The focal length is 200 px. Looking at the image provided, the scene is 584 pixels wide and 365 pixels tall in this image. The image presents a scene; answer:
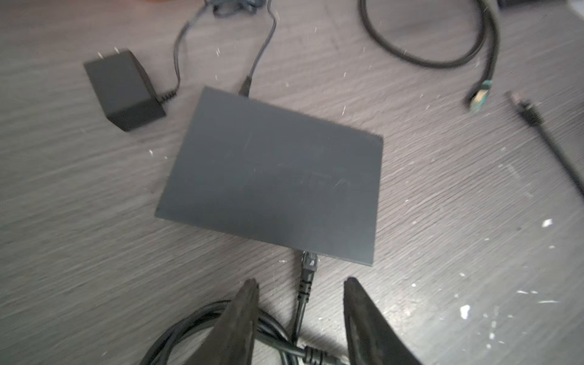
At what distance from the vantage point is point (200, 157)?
0.15 m

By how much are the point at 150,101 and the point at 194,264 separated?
0.12 metres

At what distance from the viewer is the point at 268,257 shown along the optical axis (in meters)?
0.17

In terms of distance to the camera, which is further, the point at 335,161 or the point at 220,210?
the point at 335,161

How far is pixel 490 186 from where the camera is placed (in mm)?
216

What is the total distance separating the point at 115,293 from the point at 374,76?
0.30 m

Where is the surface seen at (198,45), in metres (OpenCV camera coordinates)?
(-0.103, -0.123, 0.207)

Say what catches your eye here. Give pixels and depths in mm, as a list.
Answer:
- teal-tipped connector (478, 98): 231 mm
- small black network plug (309, 261): 153 mm
- black wall power adapter (123, 88): 157 mm

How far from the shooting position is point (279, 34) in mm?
227

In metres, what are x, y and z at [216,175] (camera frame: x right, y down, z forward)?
(-0.061, 0.001, 0.151)

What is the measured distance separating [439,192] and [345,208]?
0.12 m

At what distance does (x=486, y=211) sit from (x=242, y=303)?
25.0 centimetres

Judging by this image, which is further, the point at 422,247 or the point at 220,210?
the point at 422,247

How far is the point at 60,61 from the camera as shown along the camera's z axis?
0.595 feet

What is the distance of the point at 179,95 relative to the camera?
19.0 cm

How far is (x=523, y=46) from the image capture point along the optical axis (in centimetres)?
28.7

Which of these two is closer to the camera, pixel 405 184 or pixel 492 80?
pixel 405 184

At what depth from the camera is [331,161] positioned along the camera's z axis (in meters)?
0.17
